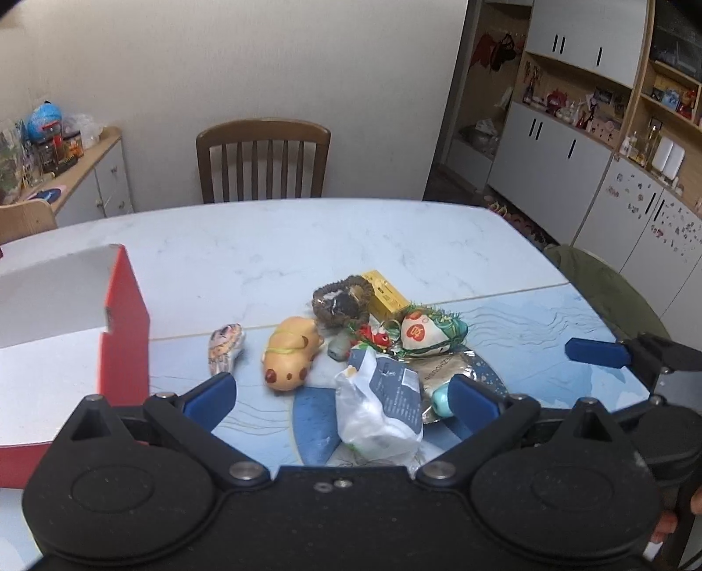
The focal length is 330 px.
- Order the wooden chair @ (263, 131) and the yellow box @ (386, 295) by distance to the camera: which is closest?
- the yellow box
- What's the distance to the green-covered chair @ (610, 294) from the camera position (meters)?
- about 0.53 m
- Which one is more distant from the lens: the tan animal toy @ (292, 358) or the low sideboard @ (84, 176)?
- the low sideboard
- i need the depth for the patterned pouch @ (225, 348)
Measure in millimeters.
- about 296 mm
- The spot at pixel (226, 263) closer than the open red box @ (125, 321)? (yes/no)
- no
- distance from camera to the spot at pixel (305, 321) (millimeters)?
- about 315 mm
